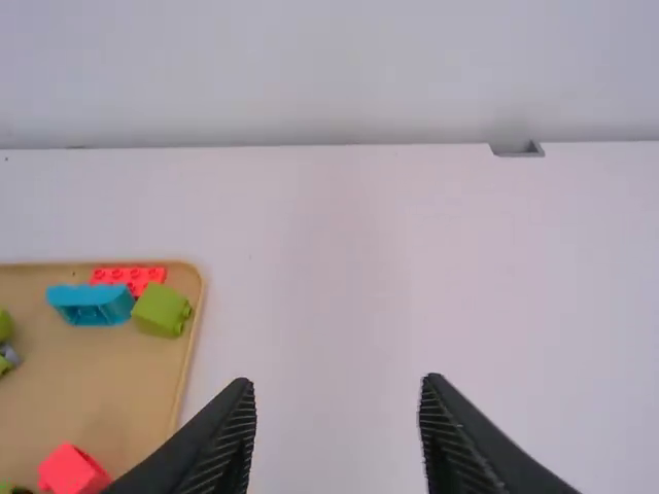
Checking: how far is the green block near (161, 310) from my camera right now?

31.7cm

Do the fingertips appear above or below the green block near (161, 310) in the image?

Below

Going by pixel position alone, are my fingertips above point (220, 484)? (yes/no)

Yes

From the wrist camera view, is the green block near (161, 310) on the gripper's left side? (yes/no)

Yes

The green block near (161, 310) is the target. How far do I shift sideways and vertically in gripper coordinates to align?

Left: 14.1cm, down: 10.9cm

